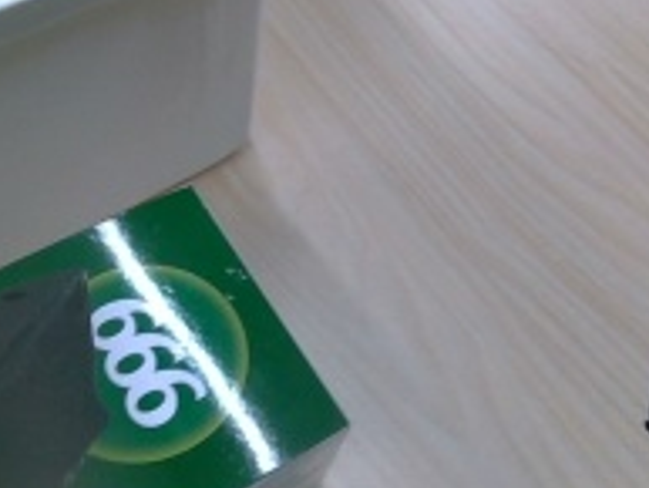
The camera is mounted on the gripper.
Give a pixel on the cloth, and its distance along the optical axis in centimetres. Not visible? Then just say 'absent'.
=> absent
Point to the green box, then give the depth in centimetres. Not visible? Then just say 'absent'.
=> (176, 378), 18.4 cm
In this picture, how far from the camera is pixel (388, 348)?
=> 27.5 cm
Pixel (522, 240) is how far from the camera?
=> 30.3 cm
